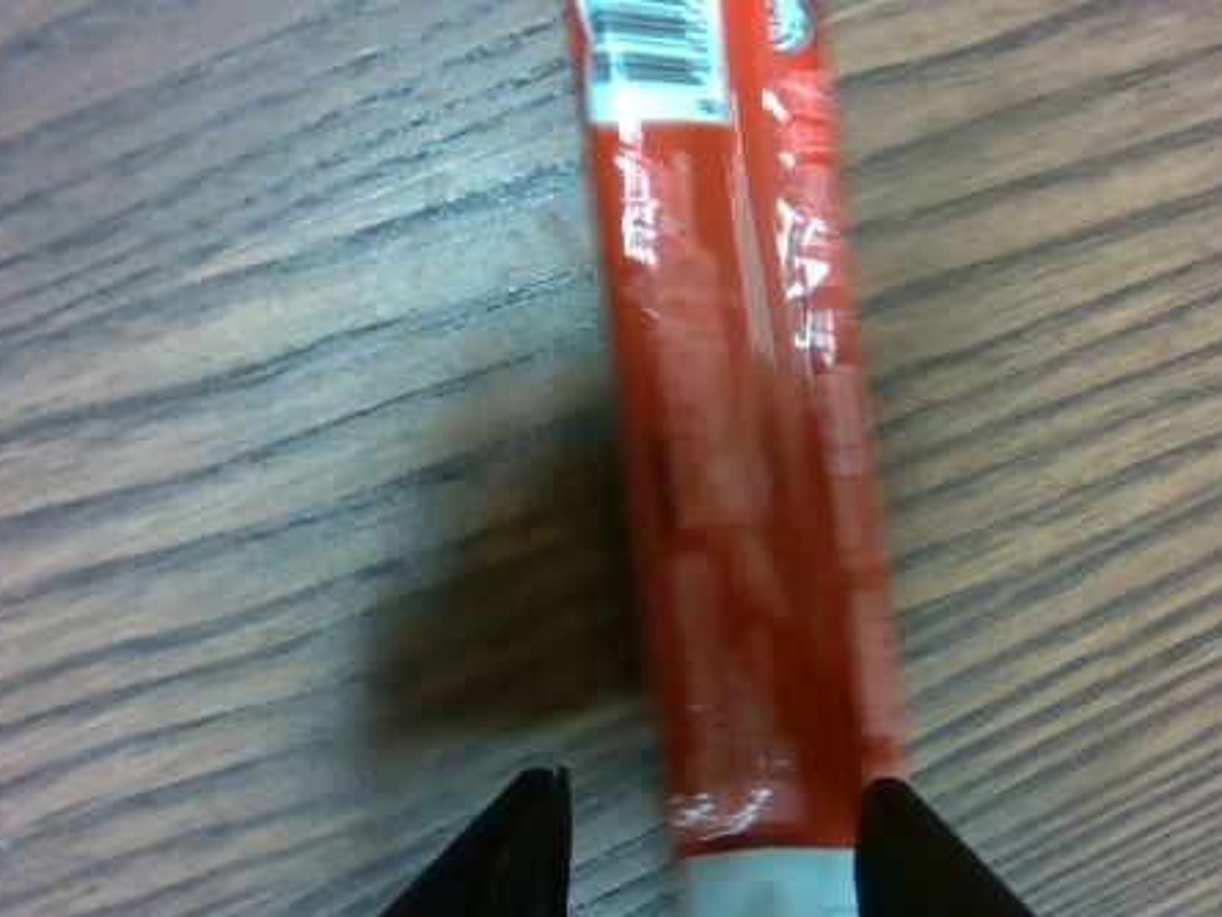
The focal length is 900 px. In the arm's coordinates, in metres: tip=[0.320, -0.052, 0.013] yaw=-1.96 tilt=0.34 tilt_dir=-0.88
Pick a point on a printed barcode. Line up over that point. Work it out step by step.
Printed barcode: pixel (653, 78)
Where the gripper would land: (705, 776)
Gap right in the image ≈ -0.005 m
Gap up in the image ≈ 0.080 m
Image right, in the arm's axes = (cos(yaw), sin(yaw)) = (cos(-1.96), sin(-1.96)) = (-0.379, -0.925)
Image up, in the arm's axes = (-sin(yaw), cos(yaw)) = (0.925, -0.379)
Move = gap right * image right + gap up * image up = -0.005 * (-0.379, -0.925) + 0.080 * (0.925, -0.379) = (0.076, -0.026) m
New position = tip + move = (0.320, -0.052) + (0.076, -0.026) = (0.396, -0.078) m
Distance to move = sqrt(0.076^2 + (-0.026)^2) = 0.080 m
Lined up before the move (within 0.02 m)? 0.080 >= 0.02, so no
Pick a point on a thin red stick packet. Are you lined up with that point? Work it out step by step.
Thin red stick packet: pixel (708, 108)
Where the gripper would land: (705, 776)
Gap right in the image ≈ 0.001 m
Gap up in the image ≈ 0.077 m
Image right, in the arm's axes = (cos(yaw), sin(yaw)) = (cos(-1.96), sin(-1.96)) = (-0.379, -0.925)
Image up, in the arm's axes = (-sin(yaw), cos(yaw)) = (0.925, -0.379)
Move = gap right * image right + gap up * image up = 0.001 * (-0.379, -0.925) + 0.077 * (0.925, -0.379) = (0.071, -0.030) m
New position = tip + move = (0.320, -0.052) + (0.071, -0.030) = (0.391, -0.082) m
Distance to move = sqrt(0.071^2 + (-0.030)^2) = 0.077 m
Lined up (within 0.02 m)? 0.077 >= 0.02, so no
